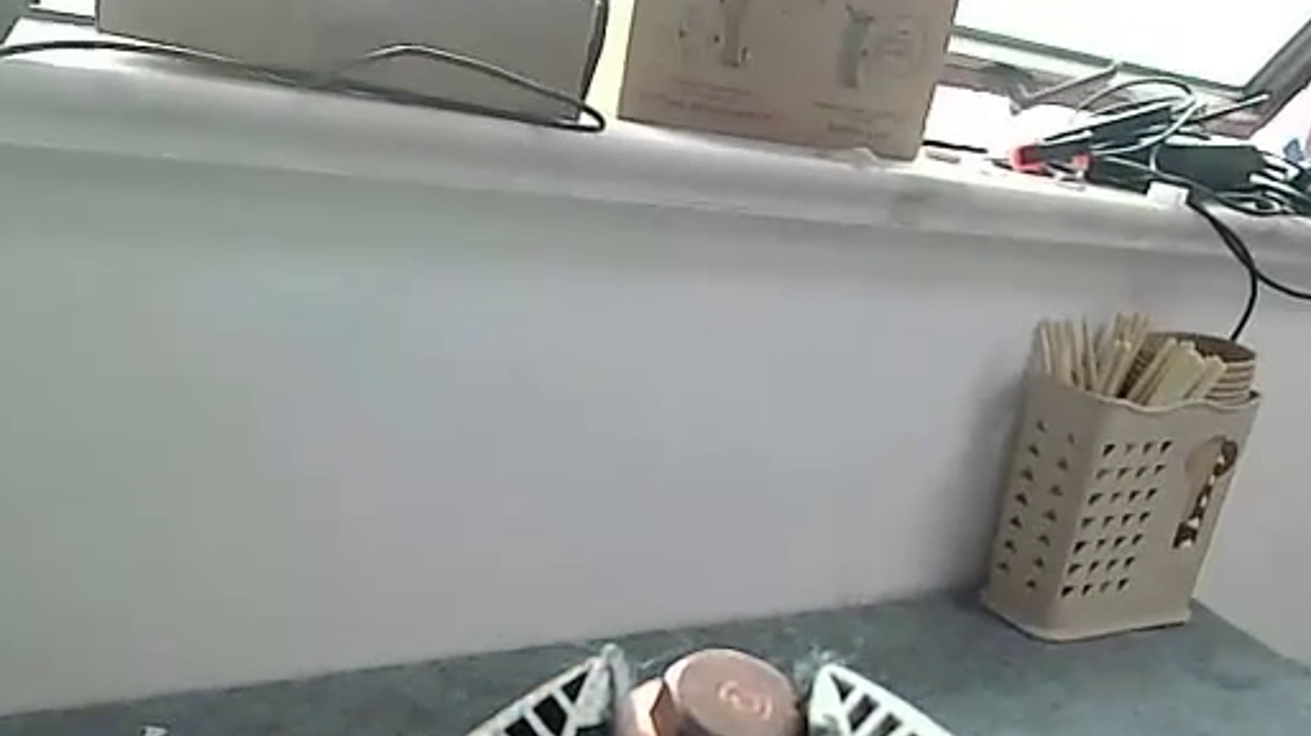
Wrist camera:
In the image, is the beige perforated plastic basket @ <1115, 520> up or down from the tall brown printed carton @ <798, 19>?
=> Down.
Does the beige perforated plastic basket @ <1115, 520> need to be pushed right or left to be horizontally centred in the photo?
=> Left.
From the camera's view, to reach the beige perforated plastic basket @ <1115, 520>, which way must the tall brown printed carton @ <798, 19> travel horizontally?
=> Right.
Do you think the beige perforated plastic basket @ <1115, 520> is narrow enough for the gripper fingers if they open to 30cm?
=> Yes.
